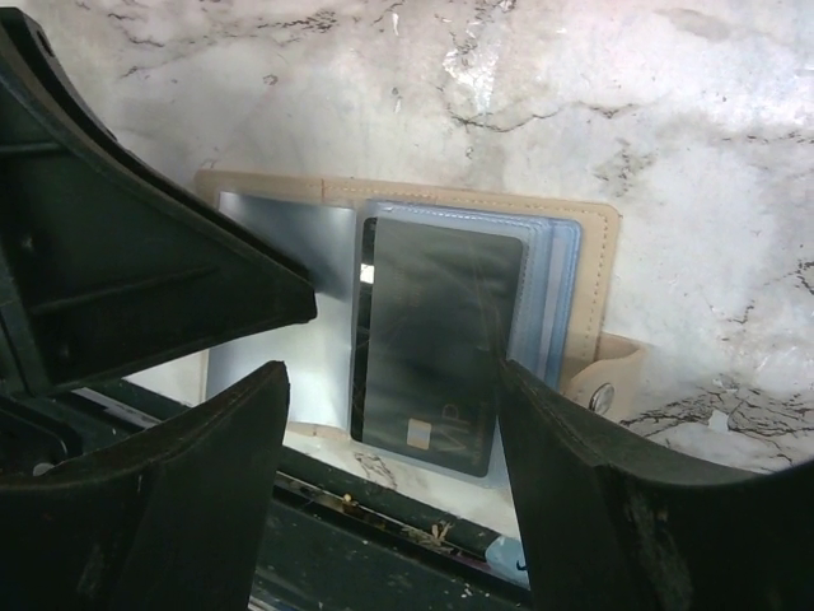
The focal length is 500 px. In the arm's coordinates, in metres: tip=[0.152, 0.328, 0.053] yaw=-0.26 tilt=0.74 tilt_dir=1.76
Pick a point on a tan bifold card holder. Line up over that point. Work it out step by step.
Tan bifold card holder: pixel (600, 369)
Where the gripper would land: (421, 348)
Error right in the picture ≈ 0.058 m
Error up in the picture ≈ -0.002 m
Picture right, in the arm's axes = (cos(yaw), sin(yaw)) = (cos(-0.26), sin(-0.26)) = (0.966, -0.257)
Picture up, in the arm's axes = (-sin(yaw), cos(yaw)) = (0.257, 0.966)
Move = error right × picture right + error up × picture up = 0.058 × (0.966, -0.257) + (-0.002) × (0.257, 0.966) = (0.056, -0.017) m
New position = tip + move = (0.152, 0.328) + (0.056, -0.017) = (0.208, 0.311) m
Length of the move = √(0.056² + (-0.017)²) = 0.059 m
Lined up already (within 0.02 m)? 0.059 ≥ 0.02, so no
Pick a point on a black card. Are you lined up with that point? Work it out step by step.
Black card: pixel (439, 287)
Where the gripper would land: (421, 348)
Error right in the picture ≈ 0.006 m
Error up in the picture ≈ 0.022 m
Picture right, in the arm's axes = (cos(yaw), sin(yaw)) = (cos(-0.26), sin(-0.26)) = (0.966, -0.257)
Picture up, in the arm's axes = (-sin(yaw), cos(yaw)) = (0.257, 0.966)
Move = error right × picture right + error up × picture up = 0.006 × (0.966, -0.257) + 0.022 × (0.257, 0.966) = (0.011, 0.020) m
New position = tip + move = (0.152, 0.328) + (0.011, 0.020) = (0.163, 0.348) m
Length of the move = √(0.011² + 0.020²) = 0.023 m
Lined up (within 0.02 m)? 0.023 ≥ 0.02, so no
